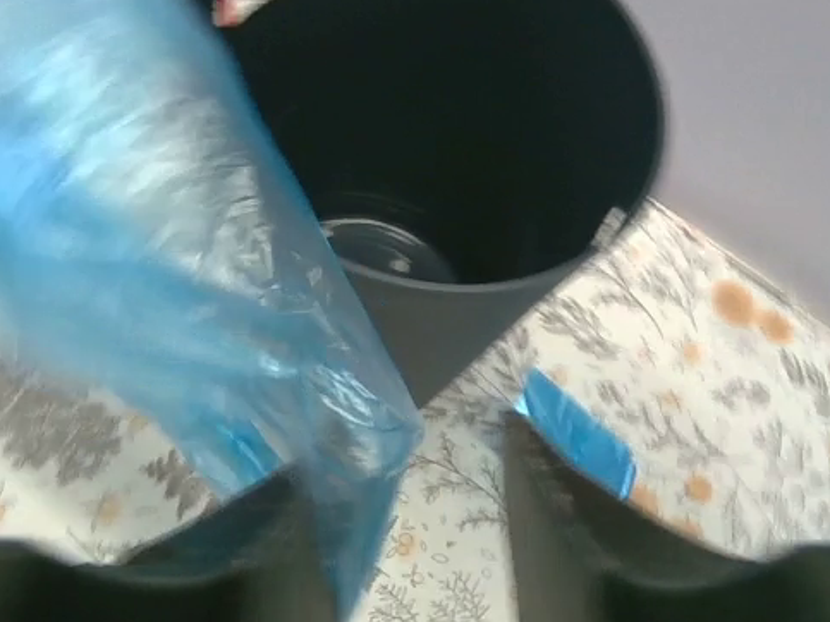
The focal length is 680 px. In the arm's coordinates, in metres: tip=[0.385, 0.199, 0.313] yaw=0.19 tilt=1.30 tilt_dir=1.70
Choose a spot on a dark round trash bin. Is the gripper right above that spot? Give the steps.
Dark round trash bin: pixel (457, 93)
Spot straight below the gripper: (332, 562)
Offset right in the picture ≈ 0.041 m
Offset up in the picture ≈ 0.234 m
Picture right, in the arm's axes = (cos(yaw), sin(yaw)) = (cos(0.19), sin(0.19)) = (0.982, 0.189)
Picture up, in the arm's axes = (-sin(yaw), cos(yaw)) = (-0.189, 0.982)
Move = offset right × picture right + offset up × picture up = 0.041 × (0.982, 0.189) + 0.234 × (-0.189, 0.982) = (-0.004, 0.238) m
Target = tip + move = (0.385, 0.199) + (-0.004, 0.238) = (0.381, 0.437) m
Distance to move = √((-0.004)² + 0.238²) = 0.238 m
Lined up (within 0.02 m)? 0.238 ≥ 0.02, so no
